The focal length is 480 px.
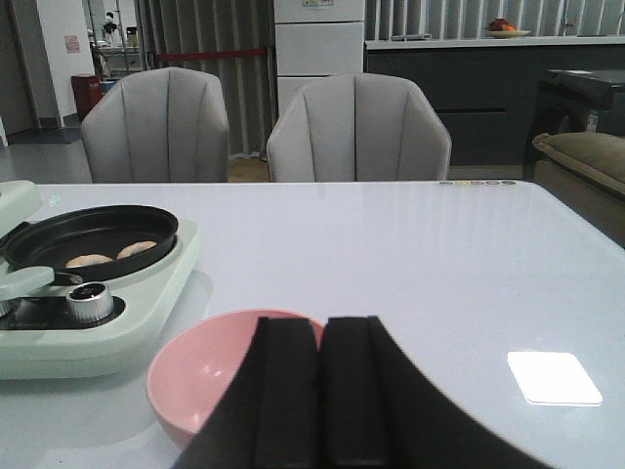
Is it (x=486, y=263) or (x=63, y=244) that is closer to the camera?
(x=63, y=244)

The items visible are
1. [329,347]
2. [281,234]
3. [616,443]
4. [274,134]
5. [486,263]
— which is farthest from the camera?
[274,134]

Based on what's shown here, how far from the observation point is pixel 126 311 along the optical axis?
0.399 metres

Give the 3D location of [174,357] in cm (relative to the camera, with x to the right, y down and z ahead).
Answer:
(-9.7, 9.6, 34.7)

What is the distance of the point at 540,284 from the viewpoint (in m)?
0.543

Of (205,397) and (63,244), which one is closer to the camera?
(205,397)

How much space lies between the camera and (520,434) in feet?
1.140

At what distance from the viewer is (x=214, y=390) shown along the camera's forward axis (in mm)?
362

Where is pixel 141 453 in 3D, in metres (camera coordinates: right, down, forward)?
(-0.118, 0.161, 0.340)

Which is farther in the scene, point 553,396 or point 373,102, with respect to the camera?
point 373,102

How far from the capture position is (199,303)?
52.2cm

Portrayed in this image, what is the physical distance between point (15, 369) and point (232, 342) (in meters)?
0.166

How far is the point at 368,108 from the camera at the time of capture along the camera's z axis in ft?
4.338

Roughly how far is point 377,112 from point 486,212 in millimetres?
634

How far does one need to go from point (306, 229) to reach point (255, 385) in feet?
2.034

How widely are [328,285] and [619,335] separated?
0.287 metres

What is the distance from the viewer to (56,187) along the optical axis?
0.910 m

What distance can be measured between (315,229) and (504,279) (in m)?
0.268

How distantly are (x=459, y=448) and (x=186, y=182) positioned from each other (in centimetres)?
163.9

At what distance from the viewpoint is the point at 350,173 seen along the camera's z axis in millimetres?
1354

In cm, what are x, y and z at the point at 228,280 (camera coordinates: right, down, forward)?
(-9.6, 6.8, 56.8)

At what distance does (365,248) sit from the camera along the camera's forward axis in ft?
2.106

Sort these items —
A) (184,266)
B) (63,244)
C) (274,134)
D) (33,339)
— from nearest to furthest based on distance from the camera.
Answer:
(33,339) < (184,266) < (63,244) < (274,134)
